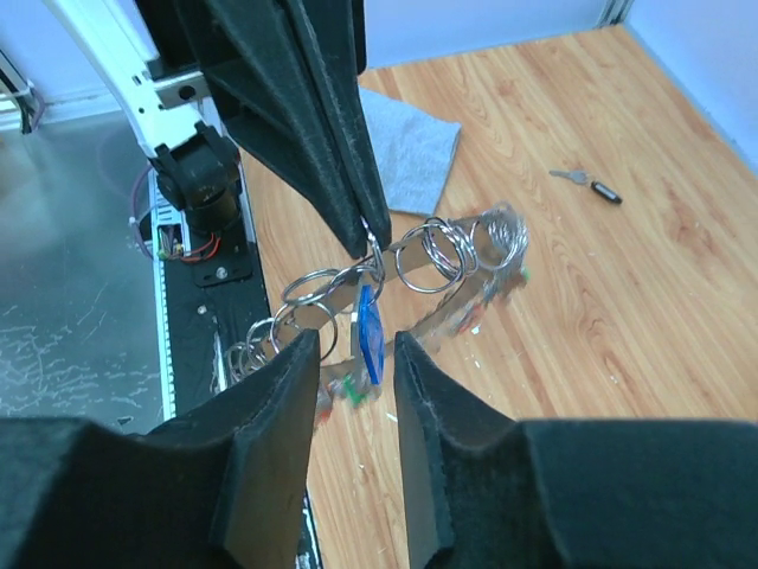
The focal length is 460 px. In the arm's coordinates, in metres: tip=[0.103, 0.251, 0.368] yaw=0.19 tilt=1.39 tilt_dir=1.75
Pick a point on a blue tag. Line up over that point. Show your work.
Blue tag: pixel (370, 320)
Going straight down, the gripper lands at: (355, 343)
Offset right in the image ≈ 0.004 m
Offset up in the image ≈ 0.007 m
Image right, in the arm's axes = (cos(yaw), sin(yaw)) = (cos(0.19), sin(0.19)) = (0.982, 0.189)
Image up, in the arm's axes = (-sin(yaw), cos(yaw)) = (-0.189, 0.982)
Move = offset right * image right + offset up * image up = 0.004 * (0.982, 0.189) + 0.007 * (-0.189, 0.982) = (0.003, 0.008) m
New position = tip + move = (0.103, 0.251) + (0.003, 0.008) = (0.106, 0.259) m
Length of the move = sqrt(0.003^2 + 0.008^2) = 0.009 m
Lined up already (within 0.02 m)? 0.009 < 0.02, so yes
